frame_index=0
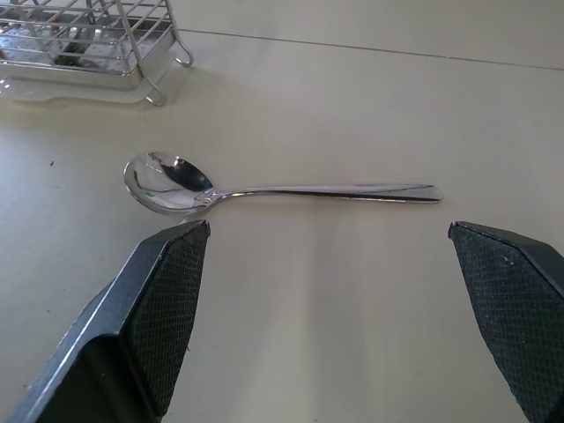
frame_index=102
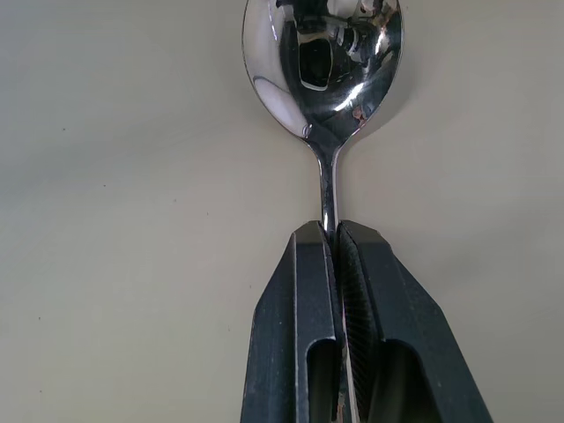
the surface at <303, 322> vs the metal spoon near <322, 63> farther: metal spoon near <322, 63>
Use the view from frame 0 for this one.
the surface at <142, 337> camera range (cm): 6.1
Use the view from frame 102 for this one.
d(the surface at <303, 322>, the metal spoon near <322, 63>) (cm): 7.2
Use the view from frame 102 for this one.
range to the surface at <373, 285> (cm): 6.5
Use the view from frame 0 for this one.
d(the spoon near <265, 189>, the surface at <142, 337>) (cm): 13.4
